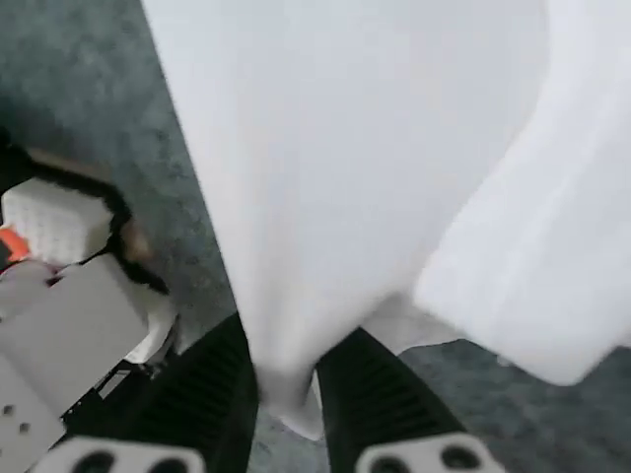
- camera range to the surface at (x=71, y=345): 17.3 centimeters
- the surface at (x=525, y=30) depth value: 9.3 centimeters
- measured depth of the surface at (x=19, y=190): 20.5 centimeters
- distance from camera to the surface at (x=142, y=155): 17.4 centimeters
